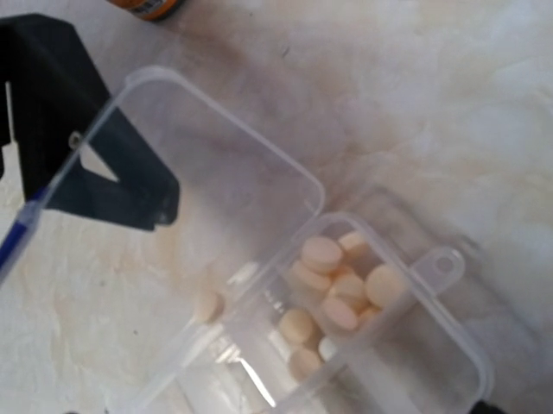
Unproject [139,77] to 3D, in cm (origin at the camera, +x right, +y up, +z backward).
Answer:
(-7.6, 7.4, -24.0)

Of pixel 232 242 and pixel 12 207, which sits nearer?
pixel 232 242

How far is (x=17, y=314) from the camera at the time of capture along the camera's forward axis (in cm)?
25.5

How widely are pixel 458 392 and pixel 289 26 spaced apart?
15.5cm

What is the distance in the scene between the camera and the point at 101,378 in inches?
7.59

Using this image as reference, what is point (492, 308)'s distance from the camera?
111 mm

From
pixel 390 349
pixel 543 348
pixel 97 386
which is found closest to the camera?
pixel 543 348

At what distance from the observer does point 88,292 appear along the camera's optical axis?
215 mm

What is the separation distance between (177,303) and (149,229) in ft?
0.207

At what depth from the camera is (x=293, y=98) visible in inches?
6.71

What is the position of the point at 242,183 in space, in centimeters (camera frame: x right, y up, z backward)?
(-1.2, 1.0, -17.4)

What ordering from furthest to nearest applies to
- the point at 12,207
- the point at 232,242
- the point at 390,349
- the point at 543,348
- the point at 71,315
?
1. the point at 12,207
2. the point at 71,315
3. the point at 232,242
4. the point at 390,349
5. the point at 543,348

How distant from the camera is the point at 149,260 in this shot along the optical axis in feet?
0.637

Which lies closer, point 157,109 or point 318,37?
point 318,37

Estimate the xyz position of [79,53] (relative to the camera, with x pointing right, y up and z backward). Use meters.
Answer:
(-0.061, 0.049, -0.129)

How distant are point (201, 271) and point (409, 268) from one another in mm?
84

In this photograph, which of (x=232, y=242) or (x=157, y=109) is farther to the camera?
(x=157, y=109)

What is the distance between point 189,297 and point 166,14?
16.7 centimetres

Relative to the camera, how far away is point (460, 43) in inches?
5.35

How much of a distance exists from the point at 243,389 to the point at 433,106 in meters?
0.115

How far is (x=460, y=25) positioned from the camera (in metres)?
0.138

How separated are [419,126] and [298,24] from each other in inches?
3.01

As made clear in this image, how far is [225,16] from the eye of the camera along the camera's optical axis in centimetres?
21.0
